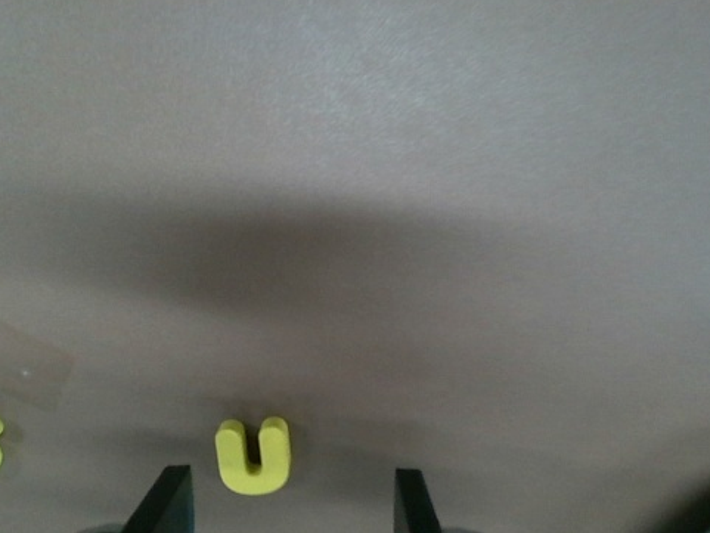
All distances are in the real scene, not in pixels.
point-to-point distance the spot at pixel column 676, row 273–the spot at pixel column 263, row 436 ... 144 mm
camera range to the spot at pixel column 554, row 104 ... 176 mm
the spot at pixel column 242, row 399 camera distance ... 190 mm
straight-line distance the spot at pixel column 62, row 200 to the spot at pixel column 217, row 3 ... 77 mm
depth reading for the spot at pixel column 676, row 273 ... 186 mm
